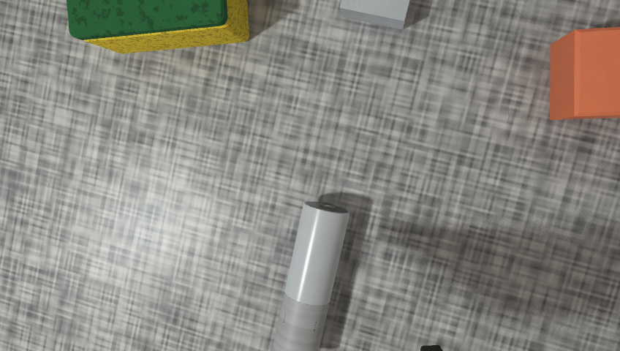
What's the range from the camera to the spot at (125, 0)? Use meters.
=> Relative to the camera, the spot at (125, 0) sits at a depth of 0.188 meters.
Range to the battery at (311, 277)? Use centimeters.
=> Looking through the camera, the battery at (311, 277) is about 20.0 centimeters away.
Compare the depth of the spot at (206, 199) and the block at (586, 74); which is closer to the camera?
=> Between the block at (586, 74) and the spot at (206, 199), the nearer to the camera turns out to be the block at (586, 74).
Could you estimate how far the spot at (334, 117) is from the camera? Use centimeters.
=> Relative to the camera, the spot at (334, 117) sits at a depth of 21.5 centimeters.
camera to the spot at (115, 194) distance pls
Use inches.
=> In this image, the depth of the spot at (115, 194) is roughly 9.2 inches.
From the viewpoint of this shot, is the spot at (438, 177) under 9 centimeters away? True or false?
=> false
